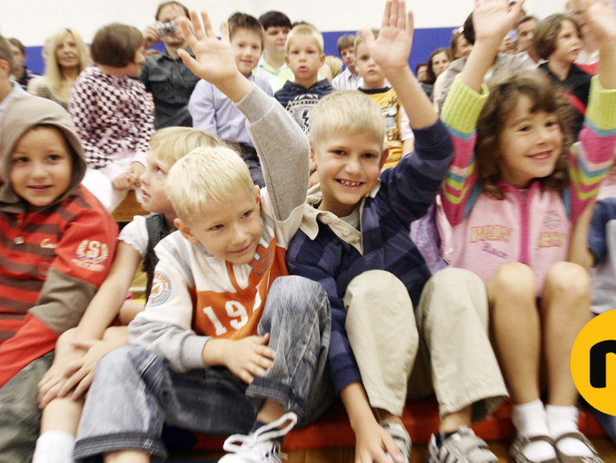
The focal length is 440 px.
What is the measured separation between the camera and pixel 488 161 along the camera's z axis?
41.1 inches

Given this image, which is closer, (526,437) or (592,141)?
(526,437)

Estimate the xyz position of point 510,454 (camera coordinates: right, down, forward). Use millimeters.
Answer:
(396, 435, 866)

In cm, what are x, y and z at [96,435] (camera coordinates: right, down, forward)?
(-35, 34, 74)

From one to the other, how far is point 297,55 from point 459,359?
173 cm

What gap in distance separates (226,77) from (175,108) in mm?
1706

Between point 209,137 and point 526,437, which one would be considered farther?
point 209,137

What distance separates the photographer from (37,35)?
16.4ft

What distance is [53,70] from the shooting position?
2.34 metres

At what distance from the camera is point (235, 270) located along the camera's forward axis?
951 mm

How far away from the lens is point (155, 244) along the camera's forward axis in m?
1.14

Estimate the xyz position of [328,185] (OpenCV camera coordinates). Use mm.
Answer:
(49, -108, 1049)

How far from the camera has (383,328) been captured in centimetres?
85

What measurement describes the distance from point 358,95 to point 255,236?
44 centimetres

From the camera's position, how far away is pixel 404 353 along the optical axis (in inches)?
33.2

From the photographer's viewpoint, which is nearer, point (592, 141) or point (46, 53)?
point (592, 141)

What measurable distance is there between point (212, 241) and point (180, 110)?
1.74m

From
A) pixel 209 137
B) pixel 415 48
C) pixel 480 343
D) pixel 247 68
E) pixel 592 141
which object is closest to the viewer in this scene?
pixel 480 343

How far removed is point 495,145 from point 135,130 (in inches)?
60.0

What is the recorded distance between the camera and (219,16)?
4935 millimetres

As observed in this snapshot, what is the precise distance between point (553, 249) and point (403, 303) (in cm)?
41

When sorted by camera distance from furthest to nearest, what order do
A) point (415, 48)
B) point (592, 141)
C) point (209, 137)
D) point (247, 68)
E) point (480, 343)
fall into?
point (415, 48), point (247, 68), point (209, 137), point (592, 141), point (480, 343)

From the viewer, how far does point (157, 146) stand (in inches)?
44.1
